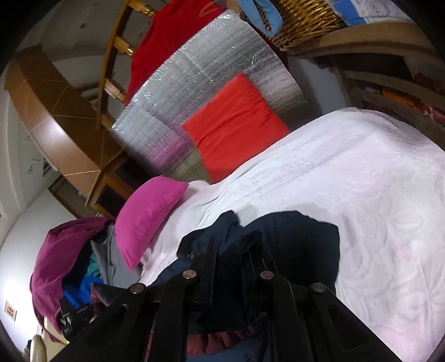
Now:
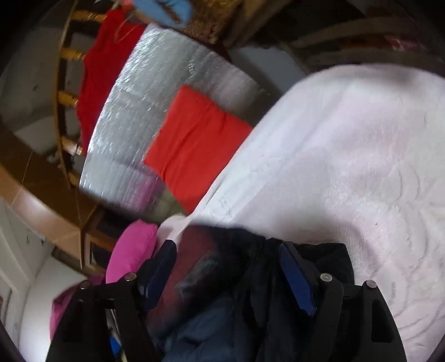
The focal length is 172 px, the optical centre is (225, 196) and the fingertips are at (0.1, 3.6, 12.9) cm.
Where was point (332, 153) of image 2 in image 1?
[344, 173]
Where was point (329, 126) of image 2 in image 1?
[348, 155]
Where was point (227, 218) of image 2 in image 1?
[256, 194]
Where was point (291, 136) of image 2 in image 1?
[321, 151]
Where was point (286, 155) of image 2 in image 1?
[313, 163]
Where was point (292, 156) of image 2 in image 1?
[317, 165]
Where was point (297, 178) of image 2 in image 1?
[316, 181]
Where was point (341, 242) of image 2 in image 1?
[335, 224]
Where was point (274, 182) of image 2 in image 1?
[300, 179]
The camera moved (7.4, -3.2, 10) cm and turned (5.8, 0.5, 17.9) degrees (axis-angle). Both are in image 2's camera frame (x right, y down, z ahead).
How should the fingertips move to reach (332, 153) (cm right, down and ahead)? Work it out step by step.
Same point in image 1: (344, 173)
Lens distortion: too large to triangulate
Estimated depth ≈ 18.6 cm
Right of the camera ≈ 13.9 cm
Down from the camera ≈ -5.5 cm
Offset = (right, down, depth) - fingertips = (13.9, -5.5, 18.6) - (0.1, 3.6, 12.9) = (13.8, -9.1, 5.7) cm
Between the fingers? no
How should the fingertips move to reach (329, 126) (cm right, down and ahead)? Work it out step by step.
Same point in image 1: (348, 155)
Lens distortion: too large to triangulate
Estimated depth ≈ 20.4 cm
Right of the camera ≈ 15.5 cm
Down from the camera ≈ -10.3 cm
Offset = (right, down, depth) - fingertips = (15.5, -10.3, 20.4) - (0.1, 3.6, 12.9) = (15.4, -13.9, 7.5) cm
Between the fingers? no
